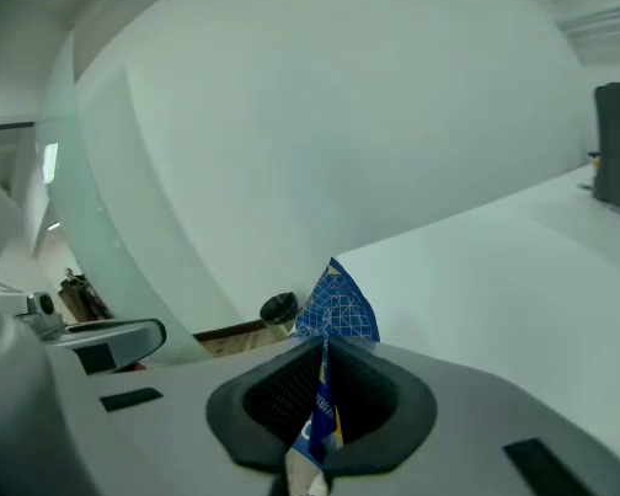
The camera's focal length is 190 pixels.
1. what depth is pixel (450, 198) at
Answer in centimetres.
About 94.3 cm
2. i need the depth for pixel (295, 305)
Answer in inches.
About 42.2 in
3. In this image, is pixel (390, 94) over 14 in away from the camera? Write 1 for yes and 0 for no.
1
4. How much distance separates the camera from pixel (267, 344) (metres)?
About 1.240 m
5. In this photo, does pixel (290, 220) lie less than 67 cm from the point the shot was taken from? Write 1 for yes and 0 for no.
0
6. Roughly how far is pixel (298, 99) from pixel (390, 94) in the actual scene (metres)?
About 0.486 m
